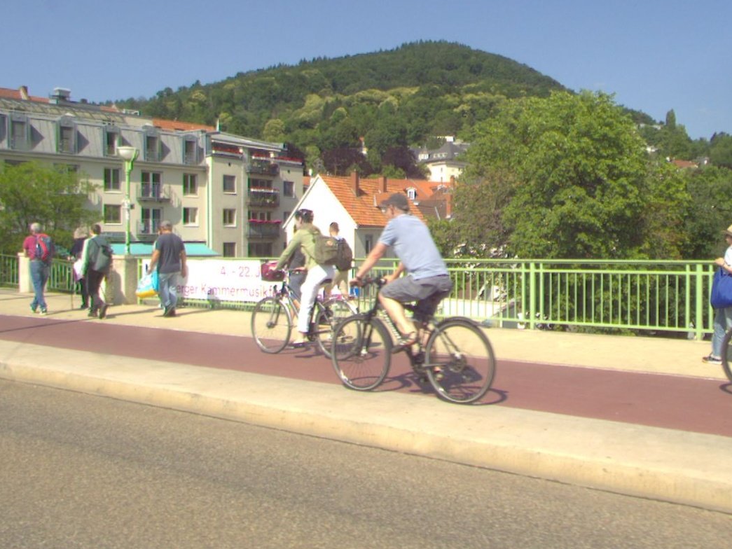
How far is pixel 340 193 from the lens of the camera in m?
54.7

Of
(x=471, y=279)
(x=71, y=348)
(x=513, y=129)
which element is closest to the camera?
(x=471, y=279)

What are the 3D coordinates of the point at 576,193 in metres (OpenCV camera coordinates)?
(9.41, -3.47, 29.70)

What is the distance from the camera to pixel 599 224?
3033 centimetres

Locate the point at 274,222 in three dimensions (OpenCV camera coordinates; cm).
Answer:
(-801, -458, 6362)

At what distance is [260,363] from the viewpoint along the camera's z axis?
804 cm

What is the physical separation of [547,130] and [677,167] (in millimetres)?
8089

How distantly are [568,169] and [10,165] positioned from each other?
1281 inches

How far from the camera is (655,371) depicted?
6.97 m

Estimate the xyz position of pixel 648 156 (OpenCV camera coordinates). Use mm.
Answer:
(14259, -5710, 33046)

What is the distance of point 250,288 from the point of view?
14191mm

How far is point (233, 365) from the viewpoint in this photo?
806 centimetres

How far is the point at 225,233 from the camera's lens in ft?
198

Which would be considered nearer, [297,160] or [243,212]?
[243,212]

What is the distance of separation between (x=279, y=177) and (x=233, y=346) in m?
56.6

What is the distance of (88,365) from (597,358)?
19.3 feet

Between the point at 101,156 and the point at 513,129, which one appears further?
the point at 101,156

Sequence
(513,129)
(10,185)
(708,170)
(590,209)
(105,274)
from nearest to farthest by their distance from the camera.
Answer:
(105,274) < (590,209) < (513,129) < (10,185) < (708,170)

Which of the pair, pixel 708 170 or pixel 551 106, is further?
pixel 708 170

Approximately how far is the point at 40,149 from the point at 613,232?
39.7 metres

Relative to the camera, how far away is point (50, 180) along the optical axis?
1666 inches

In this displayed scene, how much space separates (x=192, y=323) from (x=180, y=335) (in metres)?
1.64

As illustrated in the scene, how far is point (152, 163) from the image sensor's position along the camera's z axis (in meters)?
56.4
